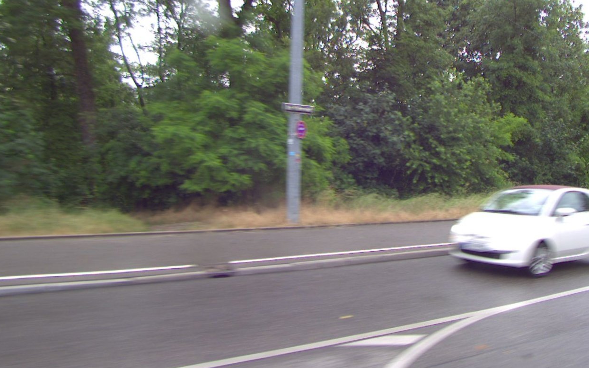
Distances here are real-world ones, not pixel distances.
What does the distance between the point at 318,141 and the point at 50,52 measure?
12661mm

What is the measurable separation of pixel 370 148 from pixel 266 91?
606 cm

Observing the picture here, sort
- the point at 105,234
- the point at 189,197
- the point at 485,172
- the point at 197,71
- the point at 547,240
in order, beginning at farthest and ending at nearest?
the point at 485,172 → the point at 189,197 → the point at 197,71 → the point at 105,234 → the point at 547,240

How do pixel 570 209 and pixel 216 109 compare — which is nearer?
pixel 570 209

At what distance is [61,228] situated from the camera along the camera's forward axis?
9.91 m

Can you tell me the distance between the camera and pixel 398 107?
21893mm

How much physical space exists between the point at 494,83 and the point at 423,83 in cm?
646

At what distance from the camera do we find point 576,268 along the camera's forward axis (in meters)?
7.87

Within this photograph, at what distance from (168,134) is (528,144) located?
23654 mm

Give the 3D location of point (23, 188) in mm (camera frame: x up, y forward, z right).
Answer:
(-115, 14291, -7752)

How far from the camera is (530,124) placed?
27570 mm

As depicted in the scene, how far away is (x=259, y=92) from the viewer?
14.8 m

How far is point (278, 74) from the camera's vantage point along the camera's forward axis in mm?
14505

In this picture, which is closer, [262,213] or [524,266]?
[524,266]

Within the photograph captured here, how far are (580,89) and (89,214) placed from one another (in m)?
38.5

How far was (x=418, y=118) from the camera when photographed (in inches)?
820

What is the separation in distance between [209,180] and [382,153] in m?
9.57

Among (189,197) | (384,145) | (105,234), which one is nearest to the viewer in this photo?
(105,234)

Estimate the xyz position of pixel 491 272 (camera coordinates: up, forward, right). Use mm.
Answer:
(-1483, 7851, 3436)

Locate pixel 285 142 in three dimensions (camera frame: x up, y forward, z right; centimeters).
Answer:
(120, 1398, -26)

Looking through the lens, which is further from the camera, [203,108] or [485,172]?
[485,172]

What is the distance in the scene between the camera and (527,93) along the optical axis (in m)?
28.4

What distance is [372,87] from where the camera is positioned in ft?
71.8
